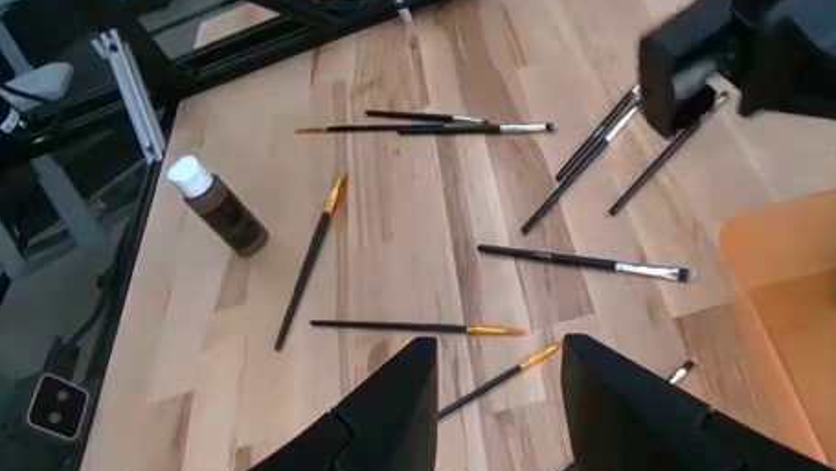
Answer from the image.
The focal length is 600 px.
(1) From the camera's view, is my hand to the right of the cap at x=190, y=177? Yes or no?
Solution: yes
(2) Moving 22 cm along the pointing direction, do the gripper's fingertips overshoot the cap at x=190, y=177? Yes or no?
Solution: no
